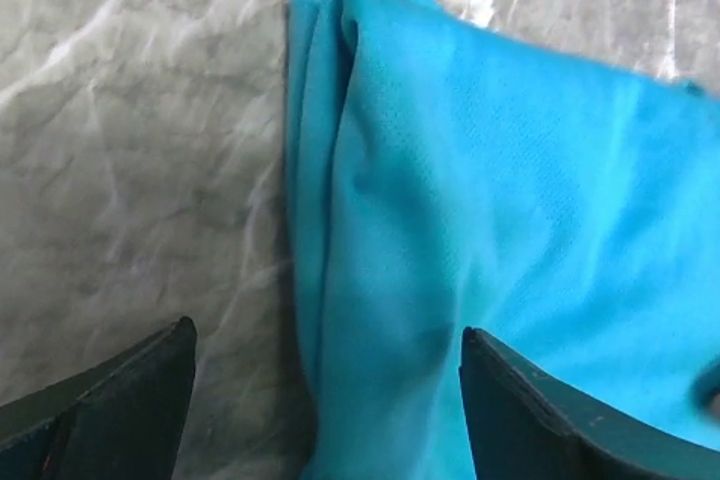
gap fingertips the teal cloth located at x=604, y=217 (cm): 11
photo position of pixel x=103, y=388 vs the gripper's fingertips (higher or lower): lower
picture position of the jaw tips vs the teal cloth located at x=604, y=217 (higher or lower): lower
